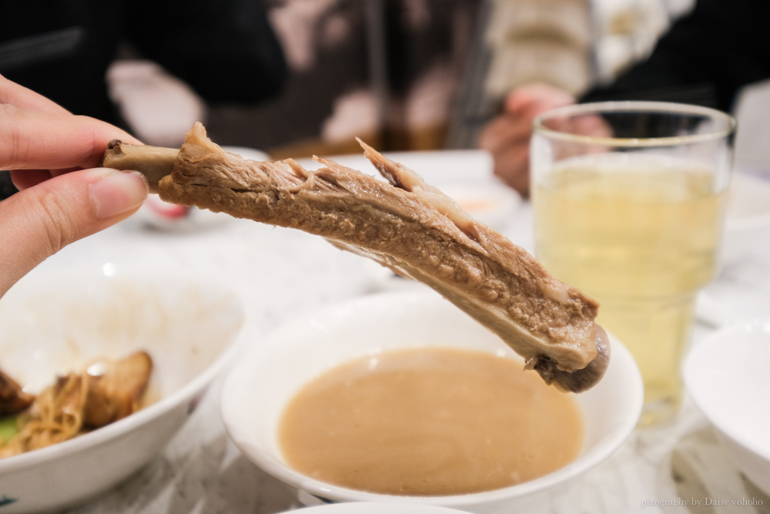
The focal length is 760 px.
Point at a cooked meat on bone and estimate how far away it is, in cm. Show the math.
Location: (400, 243)
Opposite edges: (115, 142), (604, 335)
Size in pixels = sqrt((604 - 115)^2 + (335 - 142)^2) = 526 px
True size: about 14.4 cm
Depth = focal length * true size / size in pixels = 760 * 14.4 / 526 = 20.8 cm
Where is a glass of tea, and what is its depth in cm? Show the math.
Location: (634, 222)
Opposite edges: (616, 102), (664, 418)
Size in pixels = sqrt((664 - 616)^2 + (418 - 102)^2) = 320 px
True size: about 11.7 cm
Depth = focal length * true size / size in pixels = 760 * 11.7 / 320 = 27.8 cm
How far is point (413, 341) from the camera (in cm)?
29.5
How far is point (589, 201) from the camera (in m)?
0.274
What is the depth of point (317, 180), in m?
0.204
